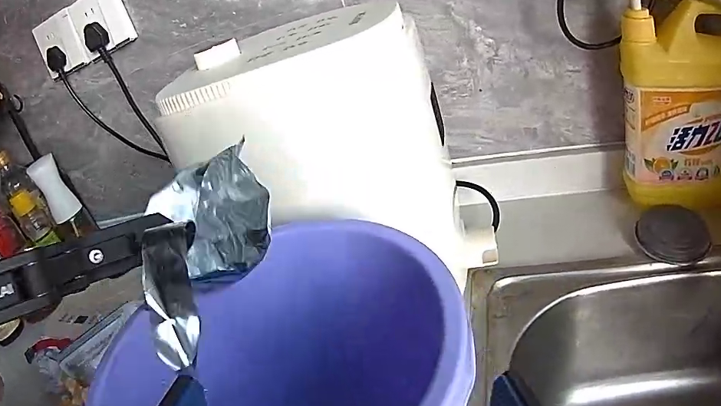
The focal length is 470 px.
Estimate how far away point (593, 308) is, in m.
0.393
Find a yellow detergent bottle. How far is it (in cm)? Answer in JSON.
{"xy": [684, 77], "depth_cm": 32.0}
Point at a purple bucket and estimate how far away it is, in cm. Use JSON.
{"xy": [344, 337], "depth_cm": 30.5}
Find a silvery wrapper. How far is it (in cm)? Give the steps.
Location: (215, 195)
Edges: (190, 167), (243, 273)
Size in the image = √((243 - 190)² + (273 - 167)²) = 119 px
True size ≈ 5.1 cm
Depth = focal length · true size / size in the image = 470 · 5.1 / 119 = 20.1 cm
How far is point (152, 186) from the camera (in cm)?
65.4
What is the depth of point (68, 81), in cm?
55.9
